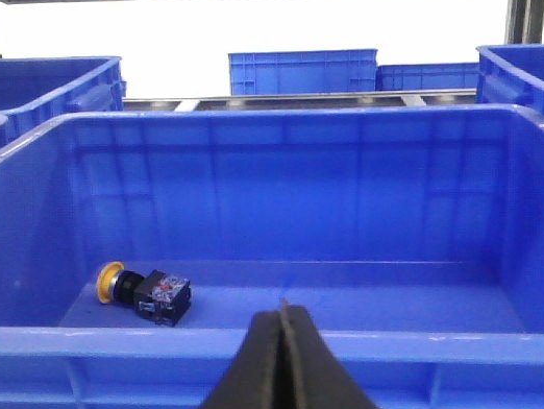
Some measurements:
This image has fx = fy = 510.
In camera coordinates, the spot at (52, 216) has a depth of 0.446 meters.
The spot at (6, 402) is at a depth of 0.211 meters.
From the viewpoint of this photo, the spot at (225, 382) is 0.083 meters away.
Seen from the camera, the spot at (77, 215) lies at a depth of 0.492 meters.
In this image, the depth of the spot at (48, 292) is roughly 0.437 meters.
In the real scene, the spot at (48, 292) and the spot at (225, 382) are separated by 0.401 meters, point to point.
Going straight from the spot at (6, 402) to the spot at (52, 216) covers 0.258 meters.
